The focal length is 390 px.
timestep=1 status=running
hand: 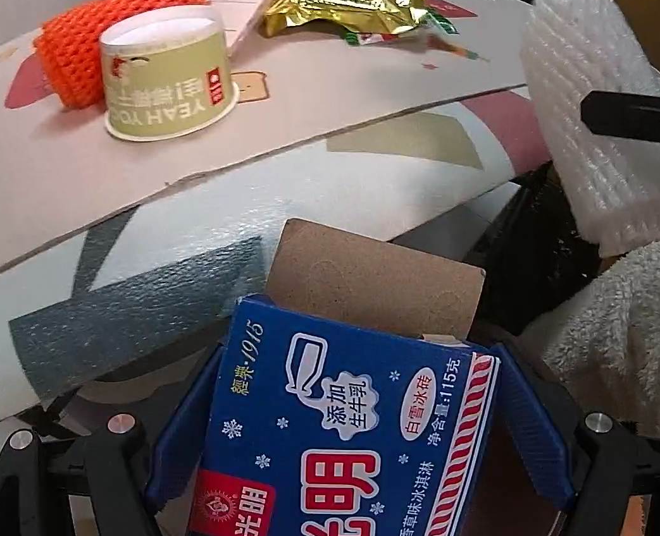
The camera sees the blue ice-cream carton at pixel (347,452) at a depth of 3.8 inches.
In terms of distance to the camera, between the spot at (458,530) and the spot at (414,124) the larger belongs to the spot at (414,124).
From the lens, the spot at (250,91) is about 8.6 inches away.
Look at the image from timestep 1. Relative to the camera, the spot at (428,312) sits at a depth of 5.2 inches.
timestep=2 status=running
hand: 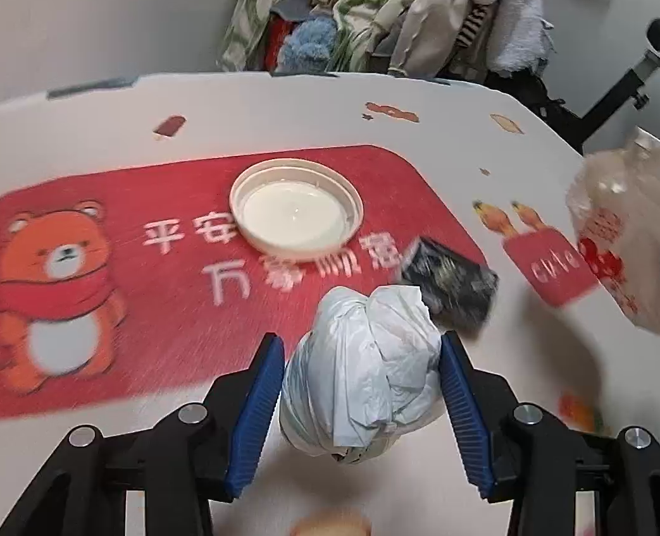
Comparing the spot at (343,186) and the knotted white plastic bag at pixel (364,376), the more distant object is the spot at (343,186).
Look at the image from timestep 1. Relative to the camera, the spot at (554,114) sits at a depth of 5.6 inches.
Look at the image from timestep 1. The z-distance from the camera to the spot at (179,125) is 7.3 inches.
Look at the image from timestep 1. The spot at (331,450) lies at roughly 3.8 inches from the camera.
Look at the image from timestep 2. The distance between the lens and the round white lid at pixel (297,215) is 10.7 inches.
